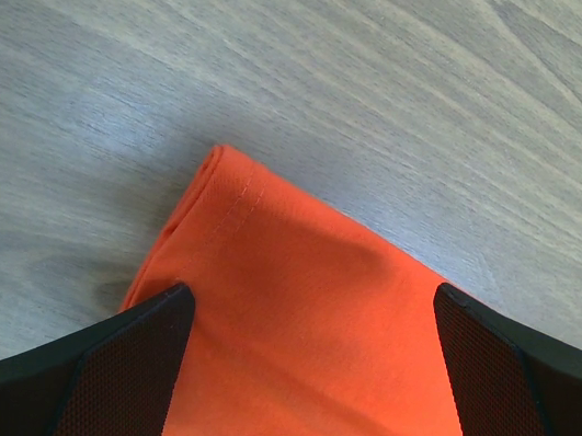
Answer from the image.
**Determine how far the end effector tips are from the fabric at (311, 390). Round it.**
About 0.05 m

